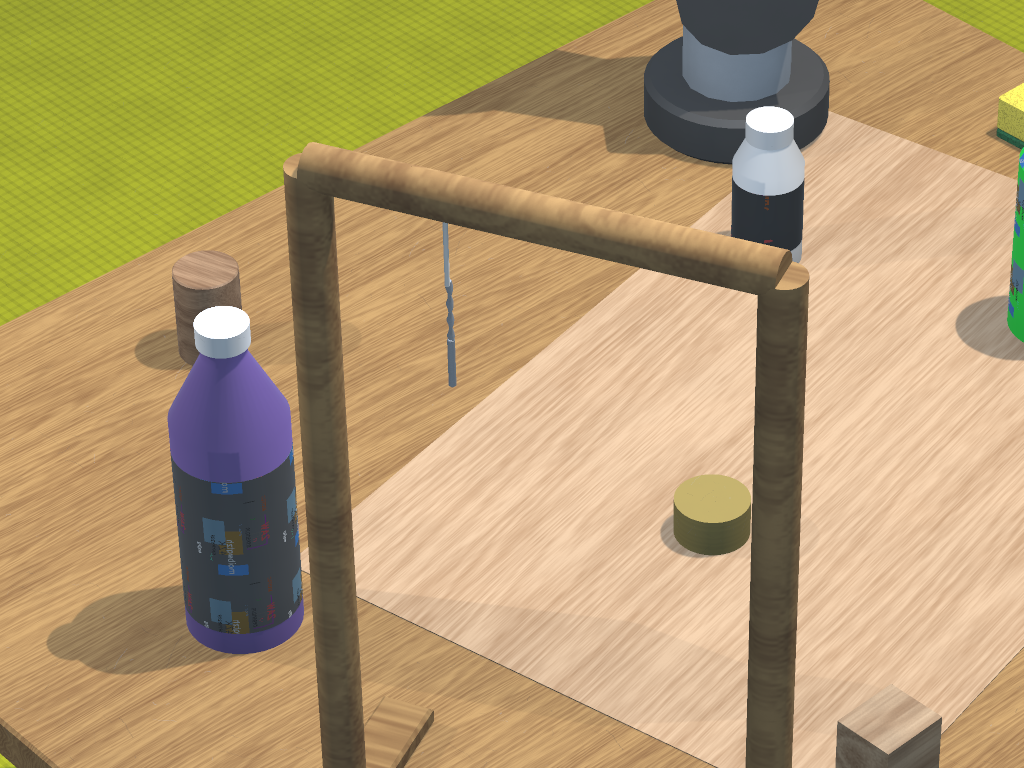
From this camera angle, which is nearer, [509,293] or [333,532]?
[333,532]

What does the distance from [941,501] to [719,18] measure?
395 mm

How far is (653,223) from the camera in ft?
5.611

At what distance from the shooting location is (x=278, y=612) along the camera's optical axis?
2117 mm

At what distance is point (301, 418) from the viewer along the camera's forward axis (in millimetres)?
1856

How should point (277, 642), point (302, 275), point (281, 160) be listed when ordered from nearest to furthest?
point (302, 275) < point (277, 642) < point (281, 160)

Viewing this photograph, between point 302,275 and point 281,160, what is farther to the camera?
point 281,160

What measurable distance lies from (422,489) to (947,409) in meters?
0.323

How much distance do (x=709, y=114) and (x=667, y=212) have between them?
7.6 cm

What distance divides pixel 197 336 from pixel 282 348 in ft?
1.088

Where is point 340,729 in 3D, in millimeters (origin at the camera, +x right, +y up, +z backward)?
(-89, -180, -1973)

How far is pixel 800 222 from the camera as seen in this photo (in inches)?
94.27

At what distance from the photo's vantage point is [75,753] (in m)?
2.063

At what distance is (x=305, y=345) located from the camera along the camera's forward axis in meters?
1.823

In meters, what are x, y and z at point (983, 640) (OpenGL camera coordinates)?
(0.264, -0.144, -2.122)

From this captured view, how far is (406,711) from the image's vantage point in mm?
2067

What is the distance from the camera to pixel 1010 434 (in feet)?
7.446

